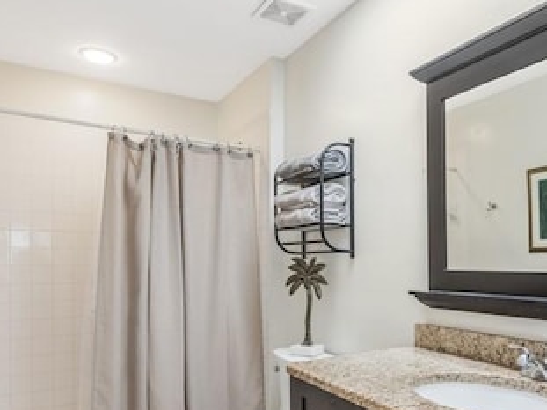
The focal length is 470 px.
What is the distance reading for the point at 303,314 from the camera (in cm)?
240

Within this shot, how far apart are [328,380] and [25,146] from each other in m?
2.47

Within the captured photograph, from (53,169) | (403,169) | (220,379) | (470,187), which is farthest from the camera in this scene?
(53,169)

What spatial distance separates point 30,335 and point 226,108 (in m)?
1.86

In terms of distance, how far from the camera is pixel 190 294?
2.53 meters

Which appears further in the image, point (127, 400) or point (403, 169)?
point (127, 400)

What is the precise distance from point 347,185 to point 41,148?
1944 millimetres

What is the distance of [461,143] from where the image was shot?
151 centimetres

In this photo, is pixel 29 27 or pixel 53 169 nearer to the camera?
pixel 29 27

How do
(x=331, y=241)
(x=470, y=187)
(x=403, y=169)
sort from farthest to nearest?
(x=331, y=241)
(x=403, y=169)
(x=470, y=187)

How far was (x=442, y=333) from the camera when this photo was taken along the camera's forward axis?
151 cm

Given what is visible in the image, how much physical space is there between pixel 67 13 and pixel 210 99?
120cm

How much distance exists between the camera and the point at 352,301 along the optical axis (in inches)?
79.0

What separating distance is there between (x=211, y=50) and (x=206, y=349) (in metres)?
1.60

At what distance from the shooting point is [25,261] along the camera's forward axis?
114 inches

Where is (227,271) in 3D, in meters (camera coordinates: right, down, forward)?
(-0.23, 0.38, 2.61)

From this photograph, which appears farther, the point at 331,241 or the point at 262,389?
the point at 262,389

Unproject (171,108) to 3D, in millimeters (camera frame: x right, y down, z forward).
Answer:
(-658, -634, 3340)

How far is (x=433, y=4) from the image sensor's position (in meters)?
1.68

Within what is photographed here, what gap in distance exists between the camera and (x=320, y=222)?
1.96 meters

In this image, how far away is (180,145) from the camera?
2.61m

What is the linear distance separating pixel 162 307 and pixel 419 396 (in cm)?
166

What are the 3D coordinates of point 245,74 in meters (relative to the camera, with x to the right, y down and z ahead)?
(-0.15, -0.78, 2.99)
